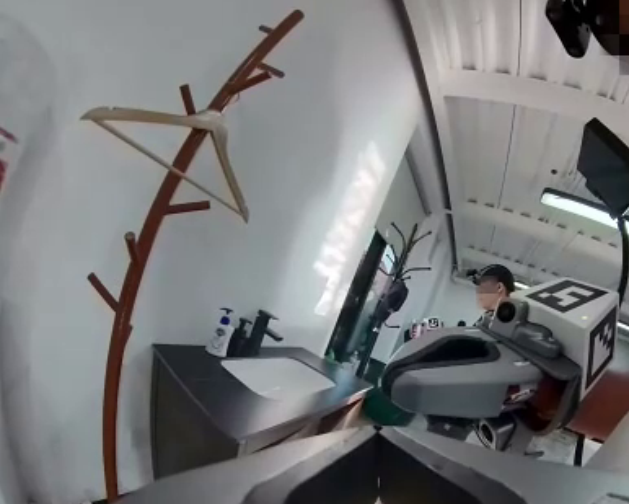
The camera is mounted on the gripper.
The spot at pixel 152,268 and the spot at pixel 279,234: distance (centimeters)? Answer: Estimated: 50.9 centimeters.
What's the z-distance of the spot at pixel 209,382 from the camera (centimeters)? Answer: 63.2 centimeters from the camera.
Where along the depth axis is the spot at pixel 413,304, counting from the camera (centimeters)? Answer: It's about 318.3 centimeters away.
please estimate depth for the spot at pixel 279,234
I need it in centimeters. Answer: That's 107.7 centimeters.
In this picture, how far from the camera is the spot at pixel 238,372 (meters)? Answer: 0.763 meters or so.
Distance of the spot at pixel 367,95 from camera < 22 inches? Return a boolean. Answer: false
